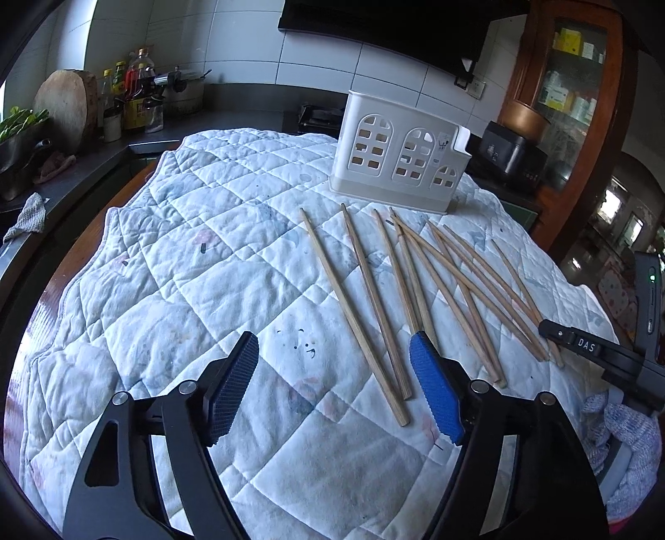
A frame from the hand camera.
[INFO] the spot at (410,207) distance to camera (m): 0.360
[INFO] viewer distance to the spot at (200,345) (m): 0.147
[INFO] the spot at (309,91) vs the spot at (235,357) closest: spot at (235,357)
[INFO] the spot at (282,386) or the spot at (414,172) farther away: spot at (414,172)
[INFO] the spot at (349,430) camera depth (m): 0.128
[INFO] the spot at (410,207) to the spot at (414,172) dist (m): 0.055
